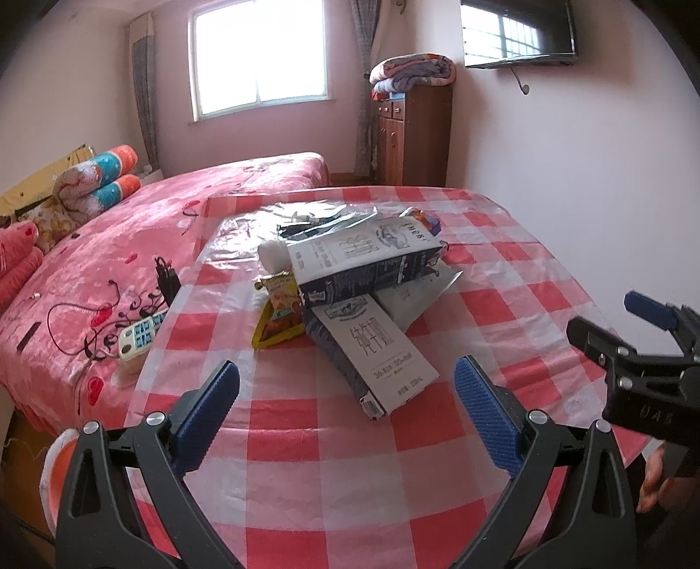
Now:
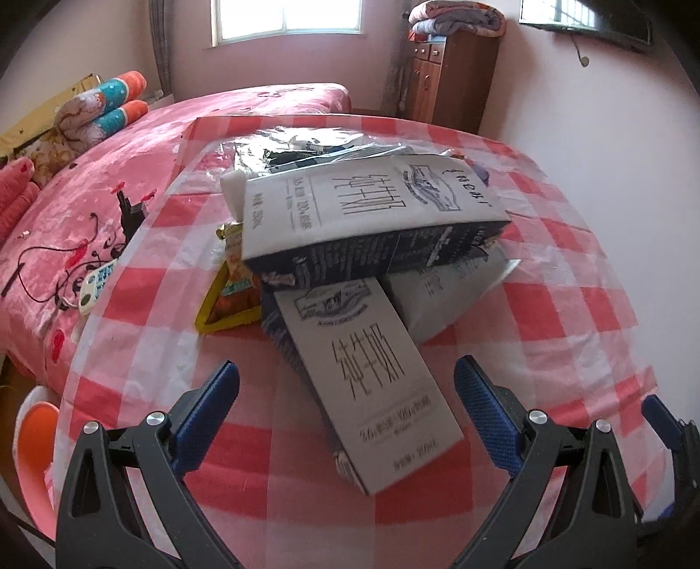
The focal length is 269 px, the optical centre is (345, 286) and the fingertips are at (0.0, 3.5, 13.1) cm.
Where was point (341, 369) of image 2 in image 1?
[357, 341]
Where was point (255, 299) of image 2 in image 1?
[295, 320]
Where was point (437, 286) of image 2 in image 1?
[407, 294]
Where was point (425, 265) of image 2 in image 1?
[396, 283]
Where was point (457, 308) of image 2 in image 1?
[423, 306]
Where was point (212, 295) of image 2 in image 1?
[262, 324]
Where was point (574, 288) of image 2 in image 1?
[522, 286]
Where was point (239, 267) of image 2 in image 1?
[283, 299]
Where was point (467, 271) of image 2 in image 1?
[425, 283]
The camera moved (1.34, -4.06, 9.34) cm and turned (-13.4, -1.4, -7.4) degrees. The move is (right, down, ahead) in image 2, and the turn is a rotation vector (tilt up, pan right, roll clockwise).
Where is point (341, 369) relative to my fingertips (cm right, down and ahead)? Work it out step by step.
In image 1: (357, 341)
Lens distortion: small
Corrected for the turn = (357, 341) rotated by (13.4, 1.4, 7.4) degrees = (360, 279)
Shift in y = 279 - 369 = -90 px
Pixels from centre = 279 - 286 = -7 px
Depth = (focal length * move down - pixels from centre * move ahead) / shift = (269 * (-4.06) - (-7) * 9.34) / (-90) = (-1092.14 - (-65.38)) / (-90) = -1026.76 / (-90) = 11.4 cm
Right of the camera = (x - centre x) * depth / focal length = (341 - 345) * 11.4 / 269 = -0.2 cm
Down from the camera = (y - centre y) * depth / focal length = (369 - 286) * 11.4 / 269 = 3.5 cm
From the fingertips = (right, down, depth) - fingertips = (-0.2, 3.5, 11.4) - (0.0, 3.5, 13.1) = (-0.2, 0.0, -1.7) cm
Is that point where the fingertips would close? yes
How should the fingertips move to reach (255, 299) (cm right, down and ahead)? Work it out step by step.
In image 1: (295, 320)
Lens distortion: small
Corrected for the turn = (295, 320) rotated by (13.4, 1.4, 7.4) degrees = (302, 251)
Shift in y = 251 - 299 = -48 px
Pixels from centre = 251 - 286 = -35 px
Depth = (focal length * move down - pixels from centre * move ahead) / shift = (269 * (-4.06) - (-35) * 9.34) / (-48) = (-1092.14 - (-326.9)) / (-48) = -765.24 / (-48) = 15.9 cm
Right of the camera ~ -5.6 cm
Down from the camera ~ 0.8 cm
From the fingertips = (right, down, depth) - fingertips = (-5.6, 0.8, 15.9) - (0.0, 3.5, 13.1) = (-5.6, -2.7, 2.8) cm
Is that point where the fingertips would close? no
